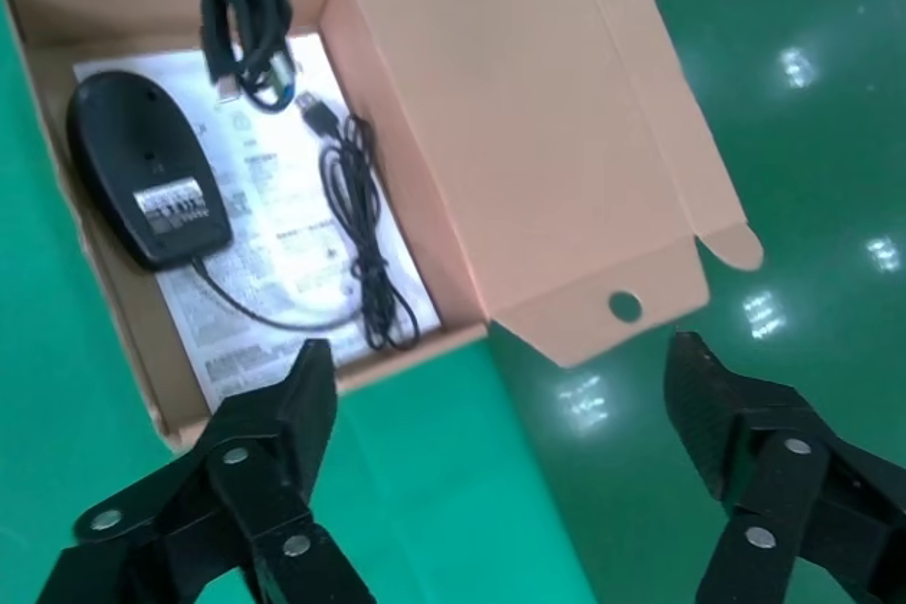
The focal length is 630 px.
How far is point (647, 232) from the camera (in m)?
0.43
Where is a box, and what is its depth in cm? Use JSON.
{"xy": [173, 396], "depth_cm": 33.5}
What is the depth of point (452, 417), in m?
0.41
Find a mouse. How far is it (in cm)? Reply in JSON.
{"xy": [147, 166], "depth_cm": 32.6}
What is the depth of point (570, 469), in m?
0.45
